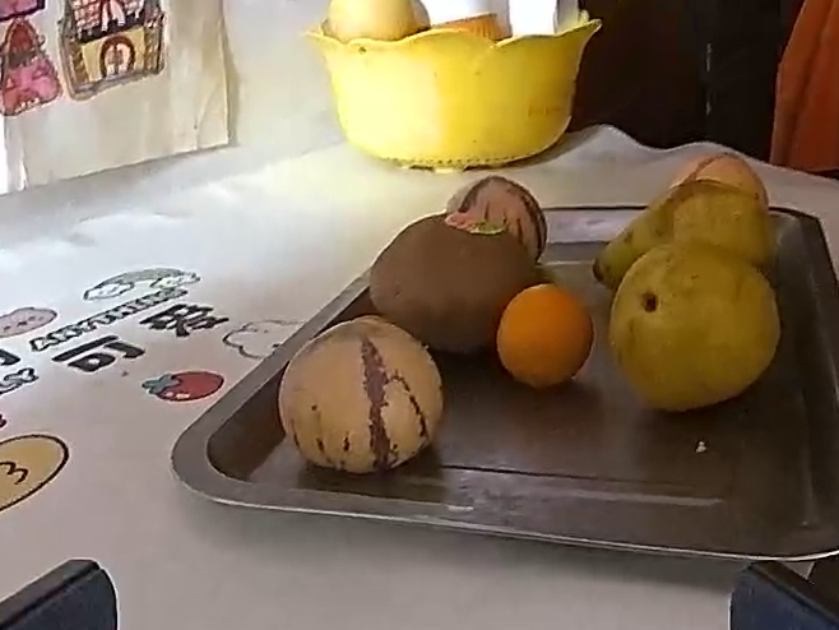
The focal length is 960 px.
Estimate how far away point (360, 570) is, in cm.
23.8
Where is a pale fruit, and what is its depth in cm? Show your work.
Location: (371, 10)
Edges: (326, 8), (423, 5)
Span in the image = sqrt((423 - 326)^2 + (8 - 5)^2) = 97 px
True span ≈ 6.3 cm
Depth = focal length * true span / span in the image = 960 * 6.3 / 97 = 62.4 cm
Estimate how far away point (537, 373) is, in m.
0.324
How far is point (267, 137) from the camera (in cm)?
69.8
